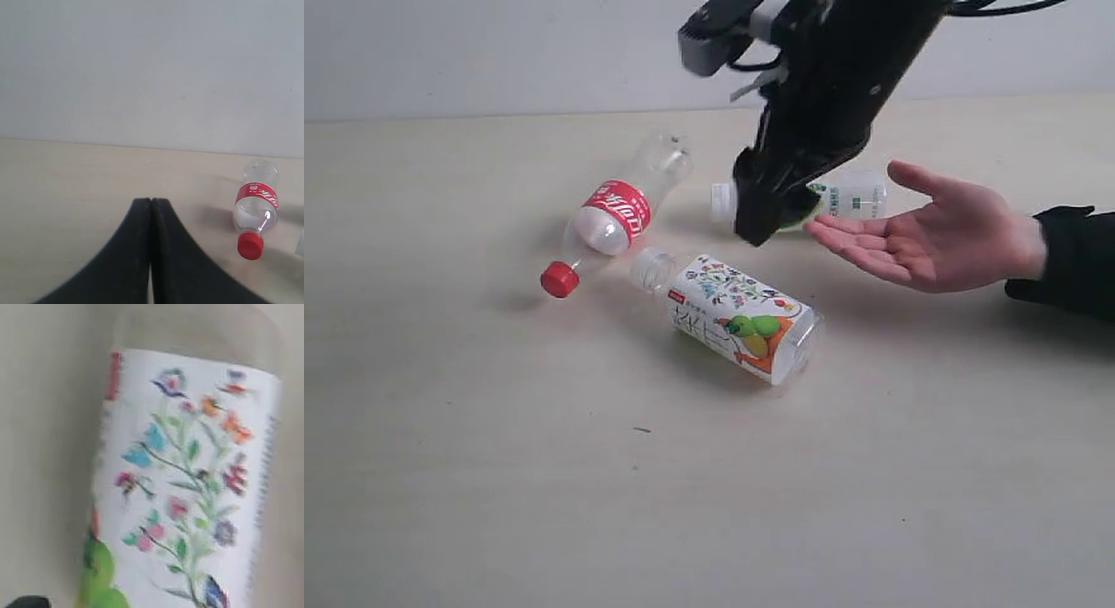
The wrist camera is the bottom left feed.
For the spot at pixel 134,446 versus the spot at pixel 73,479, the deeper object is the spot at pixel 73,479.
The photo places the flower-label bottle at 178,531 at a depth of 20.7 cm.
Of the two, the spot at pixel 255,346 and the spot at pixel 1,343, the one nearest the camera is the spot at pixel 255,346.
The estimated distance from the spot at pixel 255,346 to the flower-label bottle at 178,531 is 6.9 cm.
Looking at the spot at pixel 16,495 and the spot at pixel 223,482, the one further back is the spot at pixel 16,495.
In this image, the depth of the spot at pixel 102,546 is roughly 21.3 cm.
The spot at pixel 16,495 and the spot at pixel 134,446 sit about 8.9 cm from each other.
